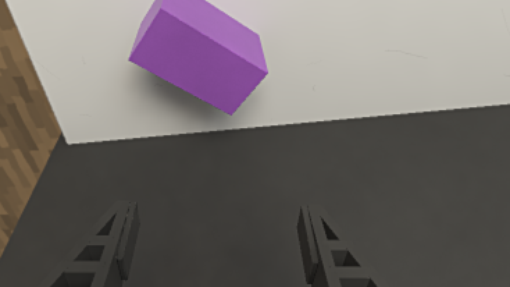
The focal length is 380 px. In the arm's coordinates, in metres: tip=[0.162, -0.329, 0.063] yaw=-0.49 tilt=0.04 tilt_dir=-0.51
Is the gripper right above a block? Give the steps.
Block: pixel (199, 49)
Going straight down, the gripper lands at: (214, 59)
Error right in the picture: about -0.010 m
Error up in the picture: about 0.007 m
Picture right, in the arm's axes = (cos(yaw), sin(yaw)) = (cos(-0.49), sin(-0.49)) = (0.882, -0.471)
Picture up, in the arm's axes = (-sin(yaw), cos(yaw)) = (0.471, 0.882)
Move = error right * picture right + error up * picture up = -0.010 * (0.882, -0.471) + 0.007 * (0.471, 0.882) = (-0.006, 0.011) m
Target = tip + move = (0.162, -0.329) + (-0.006, 0.011) = (0.156, -0.318) m
Distance to move = sqrt((-0.006)^2 + 0.011^2) = 0.013 m
Lined up (within 0.02 m)? 0.013 < 0.02, so yes
